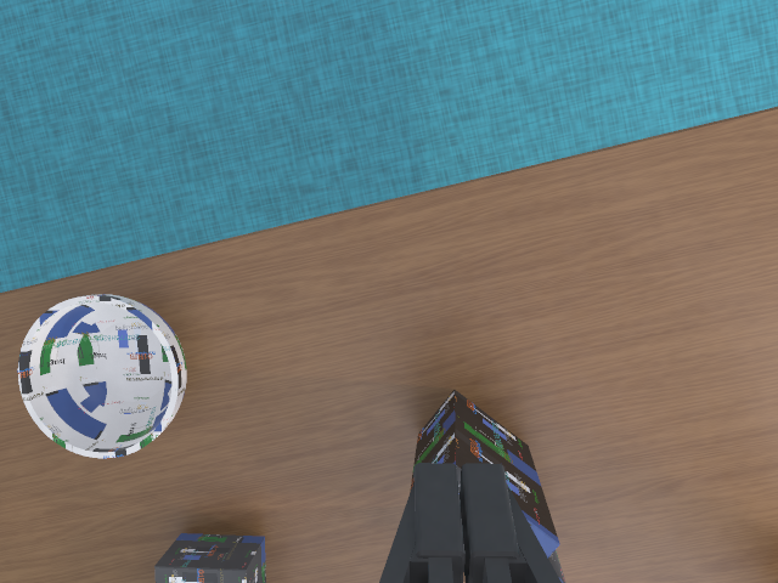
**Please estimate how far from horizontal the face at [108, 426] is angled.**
61 deg

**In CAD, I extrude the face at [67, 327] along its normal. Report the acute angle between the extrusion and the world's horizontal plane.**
26 deg

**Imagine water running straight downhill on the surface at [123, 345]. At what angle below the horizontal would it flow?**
0 deg

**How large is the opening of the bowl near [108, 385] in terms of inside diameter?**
11.7 cm

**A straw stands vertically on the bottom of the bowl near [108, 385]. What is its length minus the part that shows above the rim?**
5.5 cm

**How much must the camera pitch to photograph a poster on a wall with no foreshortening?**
81 deg

